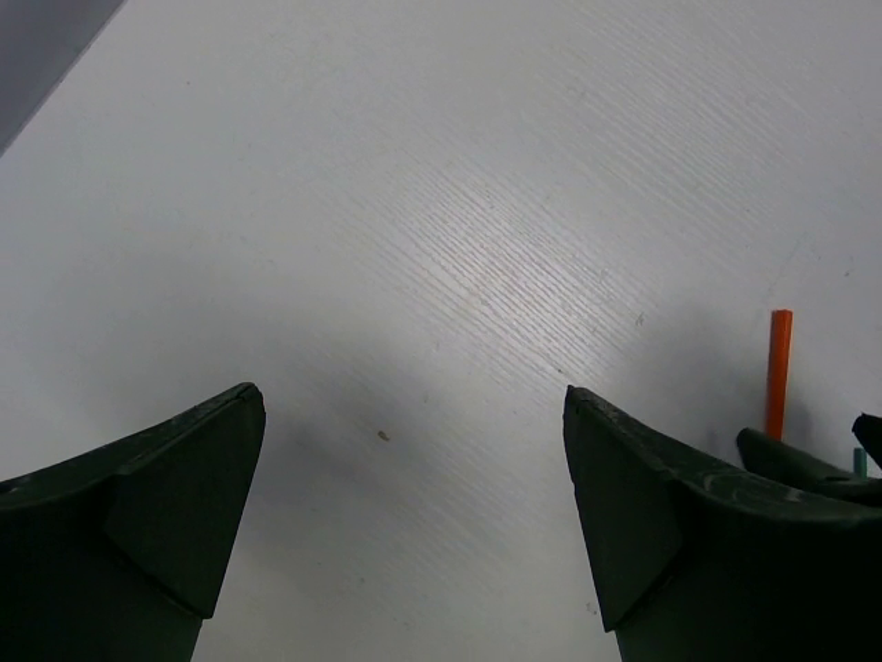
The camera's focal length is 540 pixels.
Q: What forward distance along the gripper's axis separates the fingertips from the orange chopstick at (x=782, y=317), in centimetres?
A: 11.5 cm
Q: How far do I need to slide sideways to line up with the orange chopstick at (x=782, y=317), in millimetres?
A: Right: 198 mm
